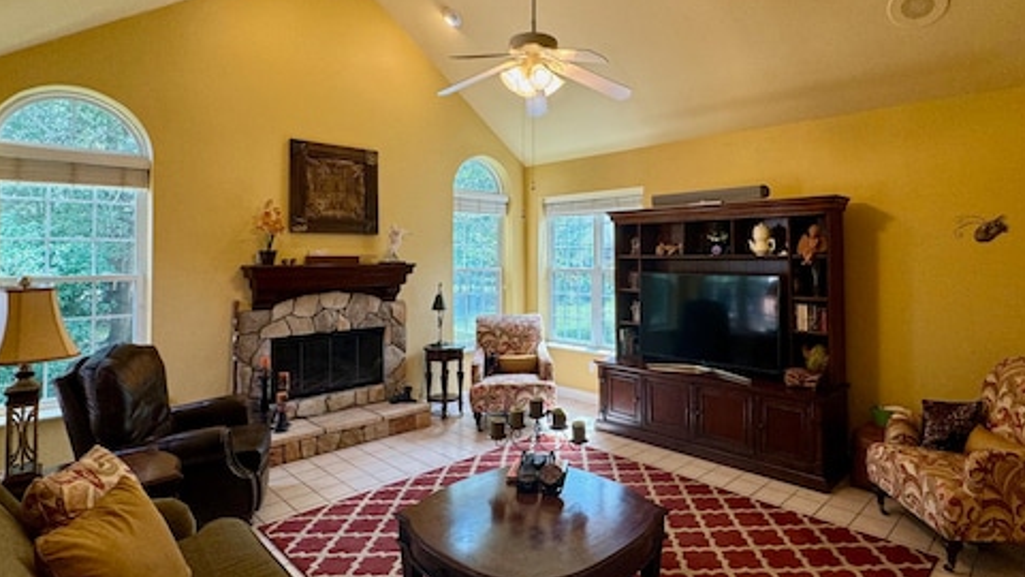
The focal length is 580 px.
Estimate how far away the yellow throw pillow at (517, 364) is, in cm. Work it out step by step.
Opposite edges: (495, 364), (539, 364)
Real span ≈ 41.2 cm
Span in pixels = 539 - 495 = 44 px
Depth = focal length × real span / span in pixels = 580 × 41.2 / 44 = 543.1 cm
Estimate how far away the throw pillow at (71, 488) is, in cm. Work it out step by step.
Opposite edges: (24, 517), (124, 461)
Real span ≈ 35.3 cm
Span in pixels = √((124 - 24)² + (517 - 461)²) = 115 px
Depth = focal length × real span / span in pixels = 580 × 35.3 / 115 = 178.0 cm
